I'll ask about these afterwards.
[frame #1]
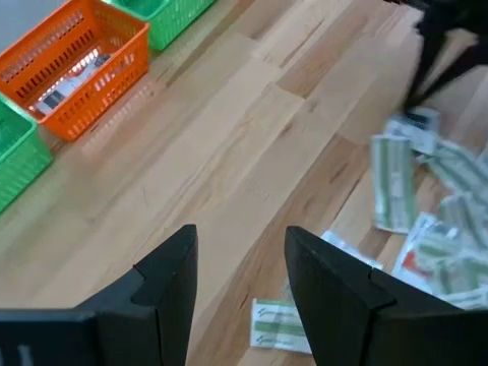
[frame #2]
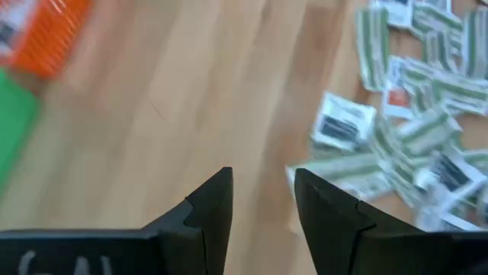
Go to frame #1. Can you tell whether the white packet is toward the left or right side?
right

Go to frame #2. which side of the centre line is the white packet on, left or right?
right

